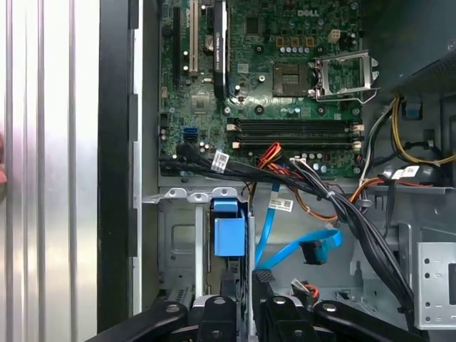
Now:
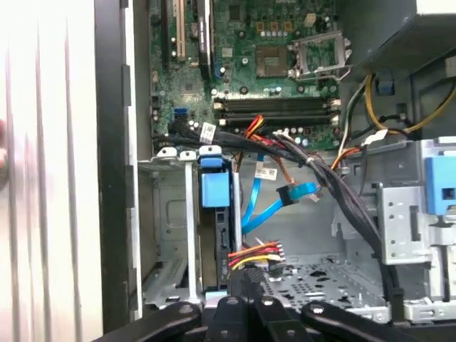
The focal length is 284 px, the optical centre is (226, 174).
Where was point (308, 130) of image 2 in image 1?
[327, 156]
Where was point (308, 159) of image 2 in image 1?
[328, 194]
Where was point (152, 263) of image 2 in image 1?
[155, 294]
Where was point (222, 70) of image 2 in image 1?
[237, 87]
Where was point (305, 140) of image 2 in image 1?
[323, 167]
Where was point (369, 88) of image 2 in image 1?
[396, 113]
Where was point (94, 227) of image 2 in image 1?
[94, 250]
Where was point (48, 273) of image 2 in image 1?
[44, 297]
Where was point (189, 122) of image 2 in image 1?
[199, 143]
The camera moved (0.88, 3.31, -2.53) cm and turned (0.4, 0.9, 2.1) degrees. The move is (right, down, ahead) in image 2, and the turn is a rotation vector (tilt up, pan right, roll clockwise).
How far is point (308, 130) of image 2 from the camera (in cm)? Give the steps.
Same point in image 1: (327, 156)
Lens distortion: small
With the camera's turn undone = (327, 156) rotated by (-0.4, -0.9, -2.1) degrees = (321, 154)
Parallax in y = 154 - 130 = 24 px
Pixels from centre = 154 - 174 = -20 px
Depth = (focal length * move down - pixels from centre * move ahead) / parallax = (284 * 3.31 - (-20) * (-2.53)) / 24 = (940.04 - 50.6) / 24 = 889.44 / 24 = 37.1 cm
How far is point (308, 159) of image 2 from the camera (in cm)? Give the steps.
Same point in image 1: (328, 194)
Lens distortion: small
With the camera's turn undone = (328, 194) rotated by (-0.4, -0.9, -2.1) degrees = (324, 192)
Parallax in y = 192 - 159 = 33 px
Pixels from centre = 192 - 174 = 18 px
Depth = (focal length * move down - pixels from centre * move ahead) / parallax = (284 * 3.31 - 18 * (-2.53)) / 33 = (940.04 - (-45.54)) / 33 = 985.58 / 33 = 29.9 cm
